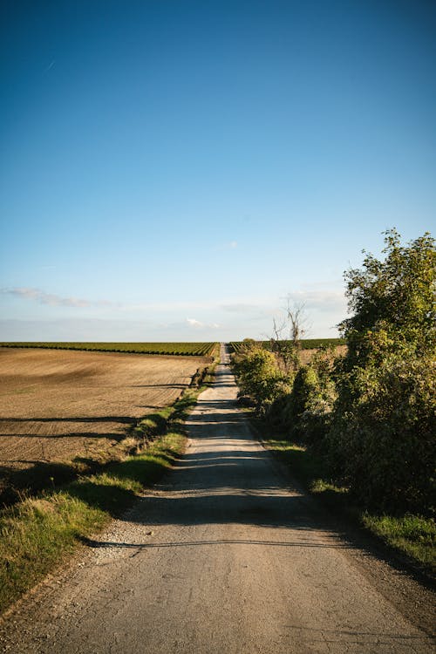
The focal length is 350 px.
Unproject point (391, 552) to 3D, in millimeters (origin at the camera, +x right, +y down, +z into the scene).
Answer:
(3483, 4514, 7086)

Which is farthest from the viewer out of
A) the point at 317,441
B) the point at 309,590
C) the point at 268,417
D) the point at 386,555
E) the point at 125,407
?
the point at 125,407

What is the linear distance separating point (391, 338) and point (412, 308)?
1.54 m

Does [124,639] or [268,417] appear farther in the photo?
[268,417]

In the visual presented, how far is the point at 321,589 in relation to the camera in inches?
228

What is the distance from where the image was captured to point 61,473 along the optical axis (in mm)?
14906

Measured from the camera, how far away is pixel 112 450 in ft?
59.6

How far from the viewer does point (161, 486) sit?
12516 mm

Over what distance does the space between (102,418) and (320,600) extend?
24167 mm

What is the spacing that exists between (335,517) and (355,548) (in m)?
1.88

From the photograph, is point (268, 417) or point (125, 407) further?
point (125, 407)

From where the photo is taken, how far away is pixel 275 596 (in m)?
5.60

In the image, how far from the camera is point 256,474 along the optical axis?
44.9 feet

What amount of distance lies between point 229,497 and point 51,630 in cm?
669

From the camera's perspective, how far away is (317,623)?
491 cm

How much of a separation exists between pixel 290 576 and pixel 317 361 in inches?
531

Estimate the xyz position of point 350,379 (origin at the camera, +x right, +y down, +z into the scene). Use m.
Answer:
(5.09, 2.02, 13.55)

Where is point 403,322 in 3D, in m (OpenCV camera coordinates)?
(7.22, -0.19, 13.80)

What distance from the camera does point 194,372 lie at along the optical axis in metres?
72.1

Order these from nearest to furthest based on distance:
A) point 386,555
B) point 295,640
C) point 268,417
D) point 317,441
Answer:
1. point 295,640
2. point 386,555
3. point 317,441
4. point 268,417

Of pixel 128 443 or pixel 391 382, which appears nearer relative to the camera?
pixel 391 382

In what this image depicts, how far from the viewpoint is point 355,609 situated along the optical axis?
5.26 metres

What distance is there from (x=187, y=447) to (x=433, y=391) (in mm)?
13382
